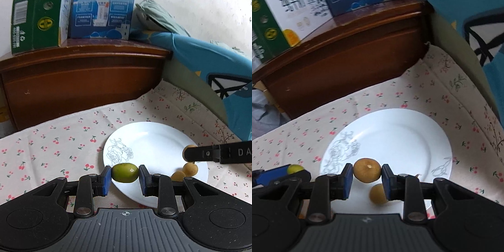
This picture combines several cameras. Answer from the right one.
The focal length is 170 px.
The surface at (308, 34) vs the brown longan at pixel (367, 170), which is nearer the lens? The brown longan at pixel (367, 170)
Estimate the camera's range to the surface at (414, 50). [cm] Roughly 35.2 centimetres
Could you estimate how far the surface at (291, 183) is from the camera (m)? Roughly 0.083 metres
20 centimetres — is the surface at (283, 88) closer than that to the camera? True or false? False
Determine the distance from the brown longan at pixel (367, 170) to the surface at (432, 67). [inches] Roughly 10.1 inches
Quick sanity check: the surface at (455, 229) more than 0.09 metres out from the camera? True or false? False
